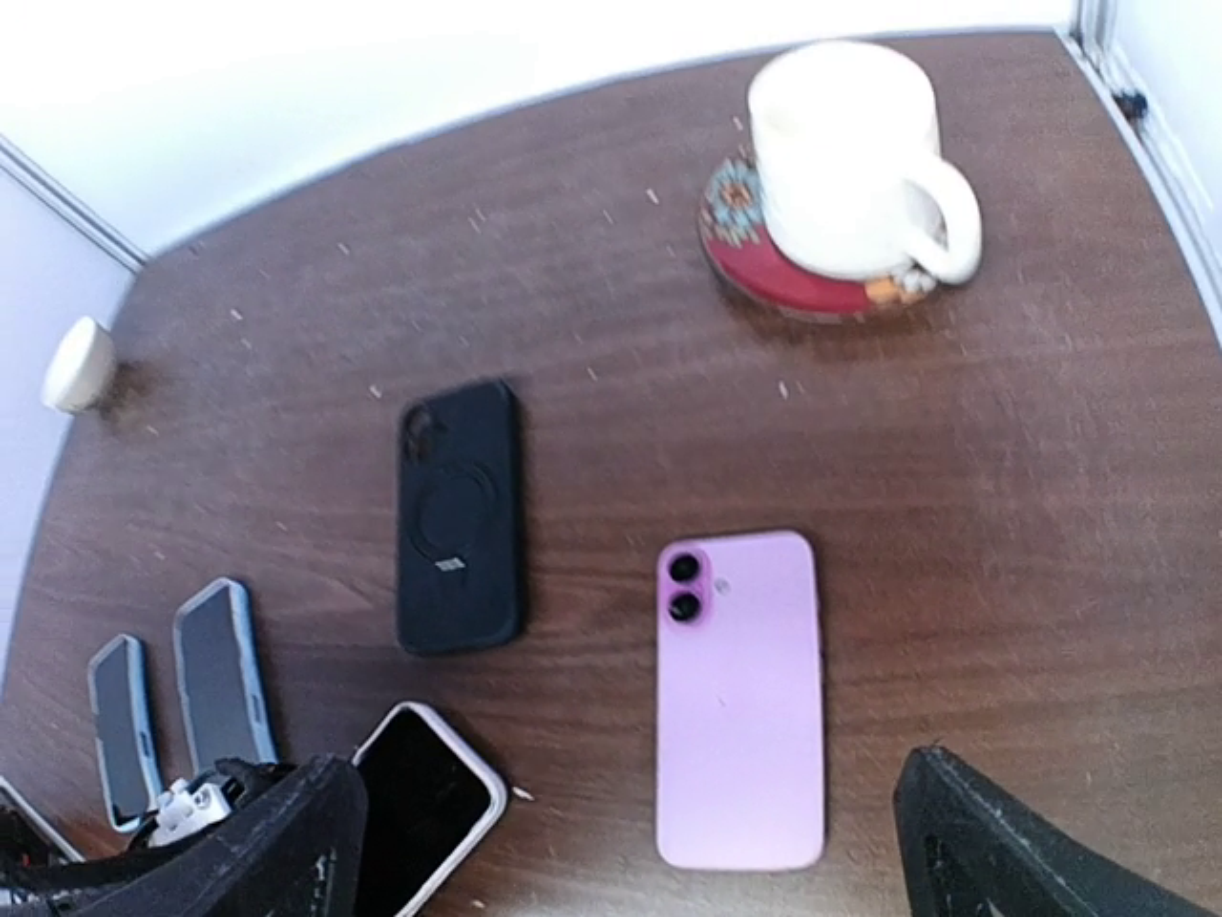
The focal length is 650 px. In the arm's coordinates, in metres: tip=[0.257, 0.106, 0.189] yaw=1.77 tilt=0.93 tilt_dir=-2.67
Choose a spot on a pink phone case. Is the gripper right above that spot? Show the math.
Pink phone case: at (739, 682)
Going straight down, the gripper lands at: (777, 767)
Offset right in the picture: about -0.014 m
Offset up in the picture: about 0.037 m
Picture right, in the arm's axes = (cos(yaw), sin(yaw)) = (cos(1.77), sin(1.77)) = (-0.198, 0.980)
Picture up, in the arm's axes = (-sin(yaw), cos(yaw)) = (-0.980, -0.198)
Move = offset right * picture right + offset up * picture up = -0.014 * (-0.198, 0.980) + 0.037 * (-0.980, -0.198) = (-0.033, -0.021) m
New position = tip + move = (0.257, 0.106) + (-0.033, -0.021) = (0.224, 0.085) m
Length of the move = sqrt((-0.033)^2 + (-0.021)^2) = 0.039 m
Lined up (within 0.02 m)? 0.039 >= 0.02, so no
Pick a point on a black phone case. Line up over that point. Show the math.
Black phone case: at (461, 449)
Going straight down, the gripper lands at: (777, 767)
Offset right in the picture: about -0.155 m
Offset up in the picture: about 0.170 m
Picture right, in the arm's axes = (cos(yaw), sin(yaw)) = (cos(1.77), sin(1.77)) = (-0.198, 0.980)
Picture up, in the arm's axes = (-sin(yaw), cos(yaw)) = (-0.980, -0.198)
Move = offset right * picture right + offset up * picture up = -0.155 * (-0.198, 0.980) + 0.170 * (-0.980, -0.198) = (-0.136, -0.186) m
New position = tip + move = (0.257, 0.106) + (-0.136, -0.186) = (0.121, -0.080) m
Length of the move = sqrt((-0.136)^2 + (-0.186)^2) = 0.230 m
Lined up to begin with (within 0.02 m)? 0.230 >= 0.02, so no
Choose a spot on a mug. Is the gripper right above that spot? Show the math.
Mug: at (860, 190)
Going straight down, the gripper lands at: (777, 767)
Offset right in the picture: about 0.076 m
Offset up in the picture: about 0.230 m
Picture right, in the arm's axes = (cos(yaw), sin(yaw)) = (cos(1.77), sin(1.77)) = (-0.198, 0.980)
Picture up, in the arm's axes = (-sin(yaw), cos(yaw)) = (-0.980, -0.198)
Move = offset right * picture right + offset up * picture up = 0.076 * (-0.198, 0.980) + 0.230 * (-0.980, -0.198) = (-0.240, 0.029) m
New position = tip + move = (0.257, 0.106) + (-0.240, 0.029) = (0.017, 0.135) m
Length of the move = sqrt((-0.240)^2 + 0.029^2) = 0.242 m
Lined up (within 0.02 m)? 0.242 >= 0.02, so no
